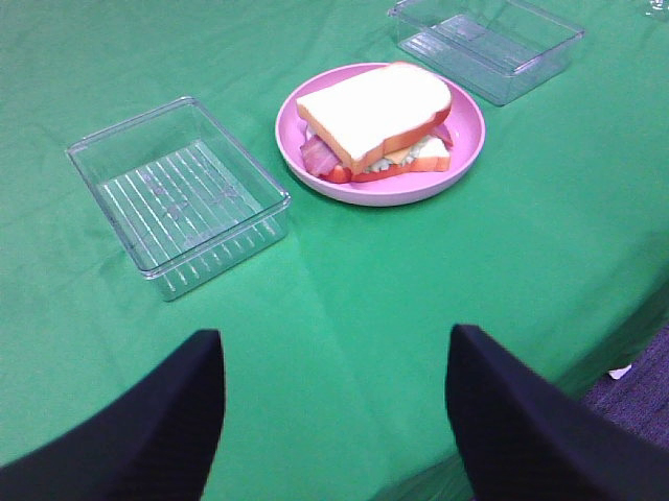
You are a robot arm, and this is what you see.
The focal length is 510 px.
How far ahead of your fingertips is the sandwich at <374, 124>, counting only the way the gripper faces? 383 mm
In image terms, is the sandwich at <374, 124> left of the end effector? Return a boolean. false
